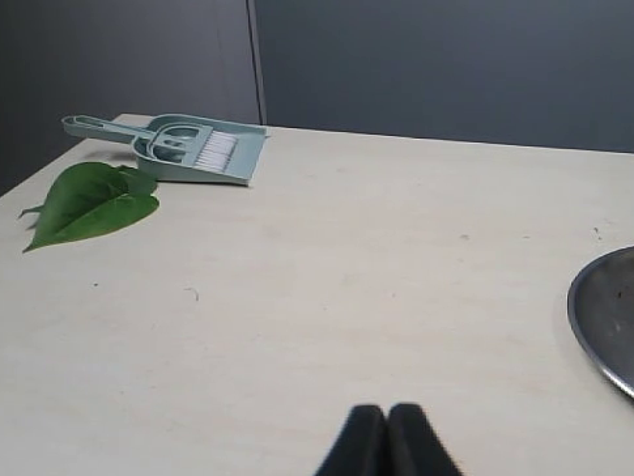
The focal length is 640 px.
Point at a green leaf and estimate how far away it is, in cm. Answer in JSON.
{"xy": [140, 183], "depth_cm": 58.5}
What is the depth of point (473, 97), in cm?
92.5
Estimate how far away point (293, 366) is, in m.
0.391
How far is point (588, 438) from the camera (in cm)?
34.6
